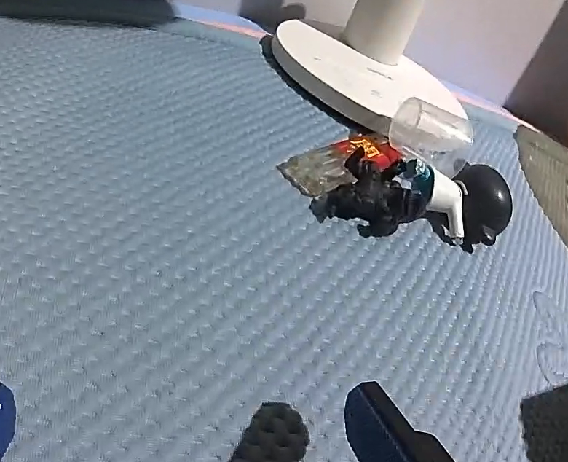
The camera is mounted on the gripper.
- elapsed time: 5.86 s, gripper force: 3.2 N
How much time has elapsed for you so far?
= 5.86 s
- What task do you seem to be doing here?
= picking up or sorting small items
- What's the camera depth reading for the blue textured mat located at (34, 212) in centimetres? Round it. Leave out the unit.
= 14
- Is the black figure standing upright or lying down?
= The black figure is lying down on its side.
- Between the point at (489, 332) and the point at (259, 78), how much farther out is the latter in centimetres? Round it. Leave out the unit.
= 7
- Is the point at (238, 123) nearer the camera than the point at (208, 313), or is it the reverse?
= point at (208, 313)
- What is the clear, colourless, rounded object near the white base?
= a transparent plastic cup
